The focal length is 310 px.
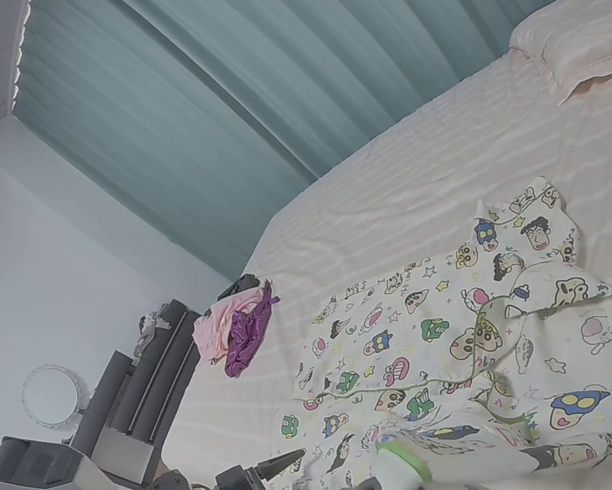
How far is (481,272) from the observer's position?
1.345 ft

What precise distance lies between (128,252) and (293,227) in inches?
76.90

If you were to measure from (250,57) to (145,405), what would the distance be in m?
2.467

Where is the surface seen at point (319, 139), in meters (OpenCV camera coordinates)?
(0.067, -0.636, 1.906)

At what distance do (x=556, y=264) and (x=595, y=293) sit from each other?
65 millimetres

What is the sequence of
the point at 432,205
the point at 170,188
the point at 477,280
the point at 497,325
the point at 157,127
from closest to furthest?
the point at 497,325 → the point at 477,280 → the point at 432,205 → the point at 157,127 → the point at 170,188

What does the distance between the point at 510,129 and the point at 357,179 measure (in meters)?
0.646

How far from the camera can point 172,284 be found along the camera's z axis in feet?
9.249

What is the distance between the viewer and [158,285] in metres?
2.744

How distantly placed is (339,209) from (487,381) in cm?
89.6

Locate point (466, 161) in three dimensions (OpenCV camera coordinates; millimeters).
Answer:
(361, -211, 673)

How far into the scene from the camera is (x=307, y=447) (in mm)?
448

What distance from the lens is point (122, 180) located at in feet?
8.515

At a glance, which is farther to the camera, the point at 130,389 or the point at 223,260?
the point at 223,260

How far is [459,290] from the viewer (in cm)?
42.0

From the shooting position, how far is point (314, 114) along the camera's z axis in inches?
71.48

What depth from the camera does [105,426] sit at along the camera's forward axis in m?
1.963

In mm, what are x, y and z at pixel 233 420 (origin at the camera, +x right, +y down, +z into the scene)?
(-206, 435, 727)

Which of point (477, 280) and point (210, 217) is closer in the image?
point (477, 280)

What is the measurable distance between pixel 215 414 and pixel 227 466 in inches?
9.37

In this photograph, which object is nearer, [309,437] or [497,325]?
[497,325]

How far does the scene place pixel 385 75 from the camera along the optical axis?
153.8 centimetres

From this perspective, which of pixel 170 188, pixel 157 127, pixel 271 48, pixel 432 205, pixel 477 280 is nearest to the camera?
pixel 477 280
